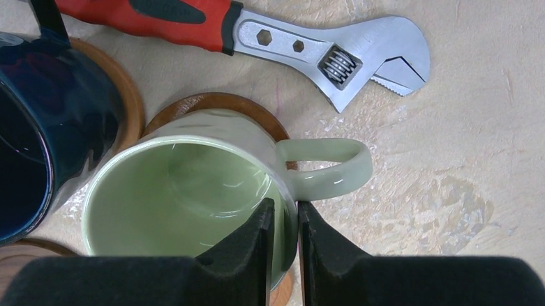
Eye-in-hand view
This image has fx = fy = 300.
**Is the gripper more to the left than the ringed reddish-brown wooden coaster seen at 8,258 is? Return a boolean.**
False

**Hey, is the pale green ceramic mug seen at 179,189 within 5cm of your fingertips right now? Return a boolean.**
False

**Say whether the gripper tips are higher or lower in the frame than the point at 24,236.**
Higher

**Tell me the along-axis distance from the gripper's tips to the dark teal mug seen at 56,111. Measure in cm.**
1.4

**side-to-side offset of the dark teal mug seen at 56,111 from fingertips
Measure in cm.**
9.3 to the left

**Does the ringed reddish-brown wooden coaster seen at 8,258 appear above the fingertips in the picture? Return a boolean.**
False

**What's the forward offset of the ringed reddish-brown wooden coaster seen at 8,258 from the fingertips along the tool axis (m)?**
0.008

